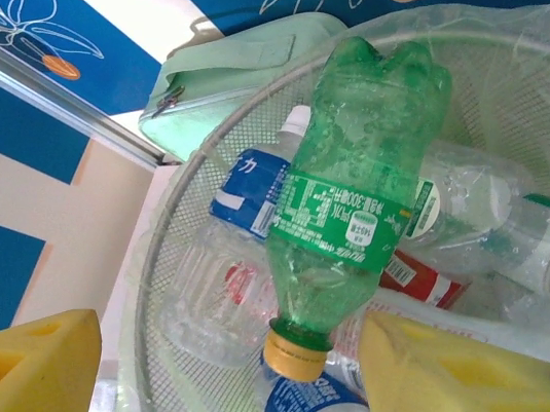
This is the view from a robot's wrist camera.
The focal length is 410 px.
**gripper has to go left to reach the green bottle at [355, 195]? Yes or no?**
no

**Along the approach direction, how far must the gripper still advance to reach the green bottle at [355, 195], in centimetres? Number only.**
8

